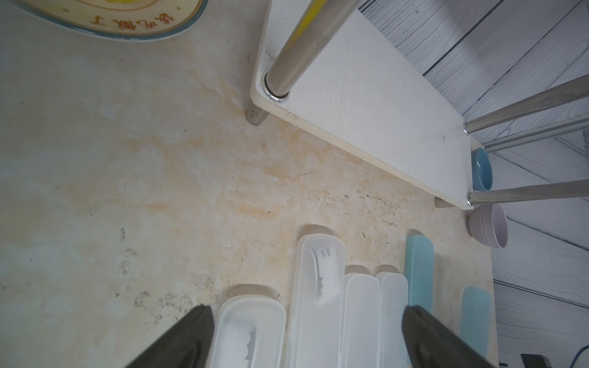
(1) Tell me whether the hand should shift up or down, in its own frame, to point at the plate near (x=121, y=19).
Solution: Up.
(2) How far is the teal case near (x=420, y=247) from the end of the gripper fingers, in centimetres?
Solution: 38.7 centimetres.
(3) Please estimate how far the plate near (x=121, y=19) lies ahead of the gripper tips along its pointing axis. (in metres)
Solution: 0.170 metres.
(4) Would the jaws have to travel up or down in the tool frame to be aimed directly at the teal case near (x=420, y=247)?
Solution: Down.
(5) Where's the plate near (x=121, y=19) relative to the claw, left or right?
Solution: Left.
